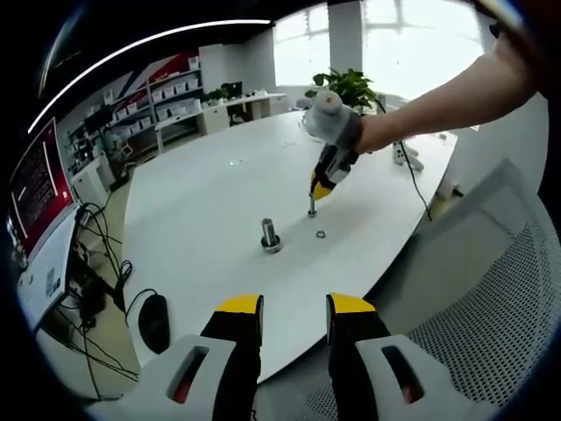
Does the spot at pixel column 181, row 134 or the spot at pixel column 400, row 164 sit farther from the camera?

the spot at pixel column 181, row 134

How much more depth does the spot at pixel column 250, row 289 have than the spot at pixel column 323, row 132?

around 1.5 inches

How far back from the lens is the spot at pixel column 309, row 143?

around 30.2 inches

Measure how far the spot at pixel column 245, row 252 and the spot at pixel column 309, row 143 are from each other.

around 23.2 inches

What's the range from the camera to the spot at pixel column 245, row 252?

around 13.7 inches

